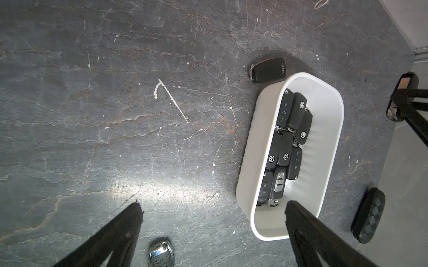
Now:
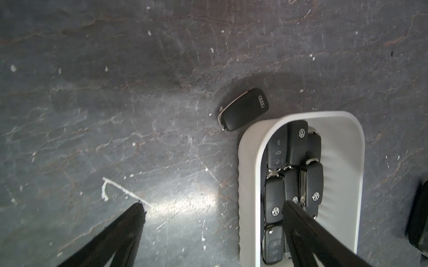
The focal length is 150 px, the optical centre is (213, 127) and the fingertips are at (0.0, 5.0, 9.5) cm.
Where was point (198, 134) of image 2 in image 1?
[232, 77]
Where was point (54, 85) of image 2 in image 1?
out of view
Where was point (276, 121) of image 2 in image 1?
[292, 75]
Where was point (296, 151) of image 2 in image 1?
[295, 118]
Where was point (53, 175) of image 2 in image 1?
[125, 59]
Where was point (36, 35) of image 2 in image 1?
out of view
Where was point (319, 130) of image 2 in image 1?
[312, 110]
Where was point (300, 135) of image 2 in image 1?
[300, 106]
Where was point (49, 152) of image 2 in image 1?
[128, 40]
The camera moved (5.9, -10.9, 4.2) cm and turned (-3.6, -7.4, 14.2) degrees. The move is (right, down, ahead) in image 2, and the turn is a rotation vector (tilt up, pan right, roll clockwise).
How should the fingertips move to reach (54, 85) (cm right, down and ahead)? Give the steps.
Same point in image 1: out of view, so can't triangulate
Depth by eye ≈ 14.4 cm
Right of the camera ≈ -15.3 cm
Down from the camera ≈ -3.8 cm
From the fingertips = (right, down, depth) − fingertips = (-15.3, -3.8, 14.4) − (0.0, 5.0, 9.5) = (-15.3, -8.8, 4.9) cm
Between the fingers? no
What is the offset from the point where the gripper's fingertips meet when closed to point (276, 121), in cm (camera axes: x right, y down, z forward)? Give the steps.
Same point in image 1: (292, 75)
Lens distortion: small
With the camera's turn undone = (292, 75) rotated by (3.6, 7.4, -14.2) degrees = (303, 37)
Shift in y = 37 − 121 = -84 px
Pixels from centre = 37 − 127 = -90 px
Depth = (focal length × move down − pixels from centre × move ahead) ÷ shift = (150 × (-10.9) − (-90) × 4.2) ÷ (-84) = (-1635 − (-378)) ÷ (-84) = -1257 ÷ (-84) = 15.0 cm
Right of the camera = (x − centre x) × depth ÷ focal length = (276 − 213) × 15.0 ÷ 150 = 6.3 cm
Down from the camera = (y − centre y) × depth ÷ focal length = (121 − 127) × 15.0 ÷ 150 = -0.6 cm
From the fingertips = (right, down, depth) − fingertips = (6.3, -0.6, 15.0) − (0.0, 5.0, 9.5) = (6.3, -5.6, 5.5) cm
Between the fingers? no
